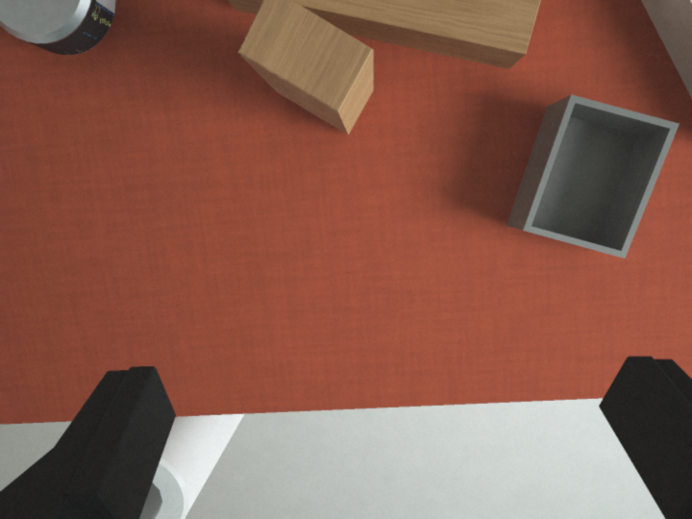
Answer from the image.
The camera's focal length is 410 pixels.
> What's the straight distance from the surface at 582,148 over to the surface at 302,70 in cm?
Around 22.1 cm
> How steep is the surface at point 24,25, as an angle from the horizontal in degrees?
Around 0 degrees
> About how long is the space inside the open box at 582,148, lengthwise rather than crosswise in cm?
Around 8.6 cm
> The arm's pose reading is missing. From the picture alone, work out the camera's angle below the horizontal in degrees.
Around 80 degrees
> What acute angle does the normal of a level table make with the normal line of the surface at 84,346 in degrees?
Around 0 degrees
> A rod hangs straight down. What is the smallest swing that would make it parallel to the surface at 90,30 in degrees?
Around 0 degrees
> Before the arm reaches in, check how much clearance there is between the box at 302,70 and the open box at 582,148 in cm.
Around 13.0 cm
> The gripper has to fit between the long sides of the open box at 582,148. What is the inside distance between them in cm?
Around 6.5 cm
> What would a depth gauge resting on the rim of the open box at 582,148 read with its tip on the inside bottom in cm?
Around 3.4 cm
